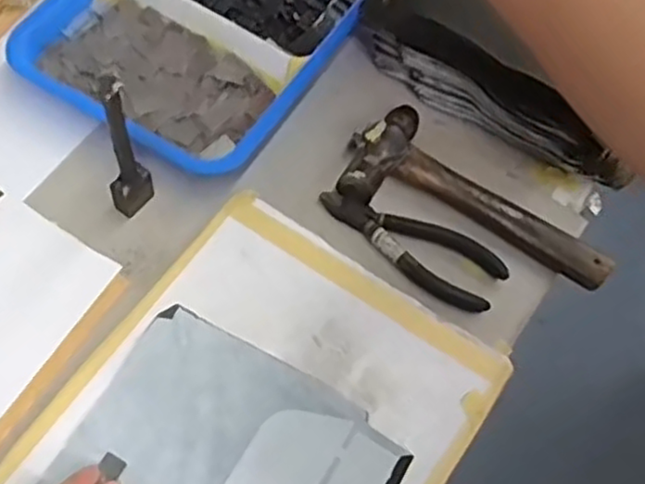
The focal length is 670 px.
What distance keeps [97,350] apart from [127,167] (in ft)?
0.429

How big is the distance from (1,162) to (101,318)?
0.149 m

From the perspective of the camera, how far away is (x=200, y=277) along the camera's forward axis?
0.472 meters

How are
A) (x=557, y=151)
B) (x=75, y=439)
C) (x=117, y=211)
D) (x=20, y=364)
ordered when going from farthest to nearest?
1. (x=557, y=151)
2. (x=117, y=211)
3. (x=20, y=364)
4. (x=75, y=439)

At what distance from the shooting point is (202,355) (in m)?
0.445

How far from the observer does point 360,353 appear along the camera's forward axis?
464 mm

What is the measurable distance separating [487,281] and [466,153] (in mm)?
120

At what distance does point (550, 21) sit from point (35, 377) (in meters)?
0.394

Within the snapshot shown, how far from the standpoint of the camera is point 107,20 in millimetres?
580

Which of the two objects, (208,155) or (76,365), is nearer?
(76,365)

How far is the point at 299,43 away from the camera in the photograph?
59.2 centimetres

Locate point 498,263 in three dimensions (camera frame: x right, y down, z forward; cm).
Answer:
(12.7, 2.0, 51.2)

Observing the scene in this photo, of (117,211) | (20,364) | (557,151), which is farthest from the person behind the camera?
(557,151)

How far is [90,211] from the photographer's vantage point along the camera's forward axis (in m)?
0.498

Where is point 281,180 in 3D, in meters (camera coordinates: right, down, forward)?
(-0.034, -0.044, 0.527)

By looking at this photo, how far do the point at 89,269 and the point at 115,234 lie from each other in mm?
33

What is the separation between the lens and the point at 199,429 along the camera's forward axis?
41.8 cm

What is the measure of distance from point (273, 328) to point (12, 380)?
0.187m

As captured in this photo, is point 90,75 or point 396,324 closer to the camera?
point 396,324

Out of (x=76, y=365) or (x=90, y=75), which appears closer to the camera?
(x=76, y=365)

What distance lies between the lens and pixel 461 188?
1.762 feet

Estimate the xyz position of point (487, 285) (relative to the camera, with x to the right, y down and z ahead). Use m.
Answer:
(0.121, 0.035, 0.512)

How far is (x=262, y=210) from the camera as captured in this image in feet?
1.676
